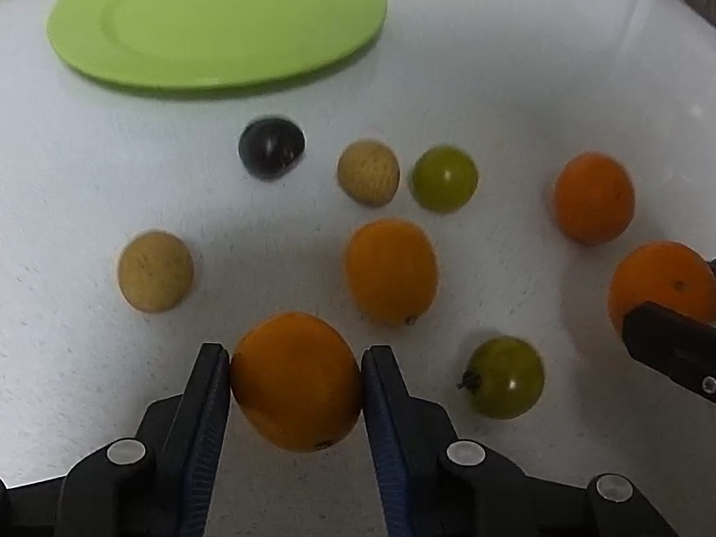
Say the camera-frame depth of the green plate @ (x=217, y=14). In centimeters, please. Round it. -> About 30 centimeters from the camera.
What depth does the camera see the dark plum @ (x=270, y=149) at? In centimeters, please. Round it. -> Close to 20 centimeters.
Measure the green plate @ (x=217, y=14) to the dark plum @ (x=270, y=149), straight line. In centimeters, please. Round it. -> approx 15 centimeters
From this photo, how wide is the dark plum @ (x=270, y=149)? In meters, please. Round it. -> Maybe 0.03 meters.
